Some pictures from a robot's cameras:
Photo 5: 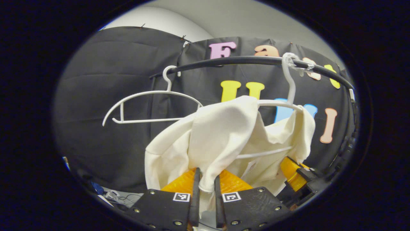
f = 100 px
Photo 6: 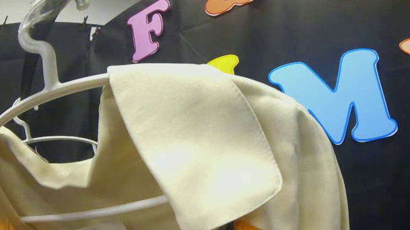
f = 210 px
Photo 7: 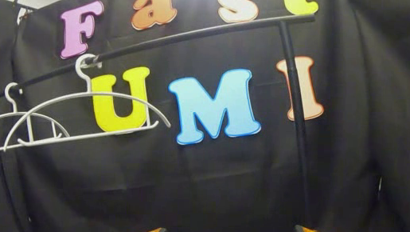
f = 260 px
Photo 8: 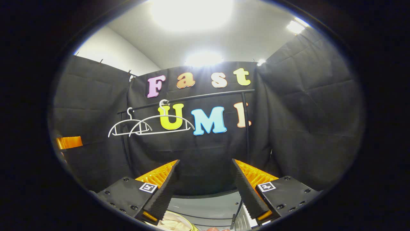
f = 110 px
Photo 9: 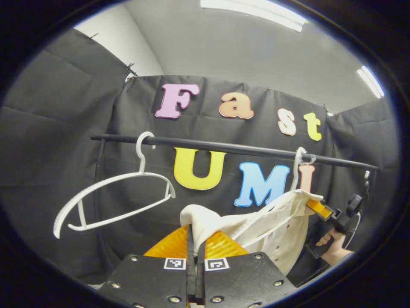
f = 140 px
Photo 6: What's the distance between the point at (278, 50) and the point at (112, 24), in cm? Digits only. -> 87.3
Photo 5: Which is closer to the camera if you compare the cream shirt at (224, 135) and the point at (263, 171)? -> cream shirt at (224, 135)
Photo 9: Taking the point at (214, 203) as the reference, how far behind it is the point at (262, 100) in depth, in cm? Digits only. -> 14.4
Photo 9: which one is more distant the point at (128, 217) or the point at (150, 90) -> point at (150, 90)
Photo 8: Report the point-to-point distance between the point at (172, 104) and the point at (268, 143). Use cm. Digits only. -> 118.1
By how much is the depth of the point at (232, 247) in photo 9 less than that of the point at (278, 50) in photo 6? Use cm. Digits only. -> 47.3
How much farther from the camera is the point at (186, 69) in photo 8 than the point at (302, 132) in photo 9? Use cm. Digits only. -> 26.6
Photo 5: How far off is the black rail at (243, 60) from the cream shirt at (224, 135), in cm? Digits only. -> 15.1
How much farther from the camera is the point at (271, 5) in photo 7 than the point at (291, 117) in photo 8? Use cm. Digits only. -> 34.4
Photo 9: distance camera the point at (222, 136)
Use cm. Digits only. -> 83.0
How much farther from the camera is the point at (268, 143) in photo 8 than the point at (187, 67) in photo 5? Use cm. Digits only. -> 74.2
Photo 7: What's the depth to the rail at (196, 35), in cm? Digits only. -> 40.4
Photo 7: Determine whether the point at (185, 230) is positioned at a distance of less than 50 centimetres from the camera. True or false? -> False
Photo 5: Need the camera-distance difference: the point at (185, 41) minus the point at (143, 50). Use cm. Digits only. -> 31.0
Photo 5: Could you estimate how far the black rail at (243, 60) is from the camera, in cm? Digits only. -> 14.7
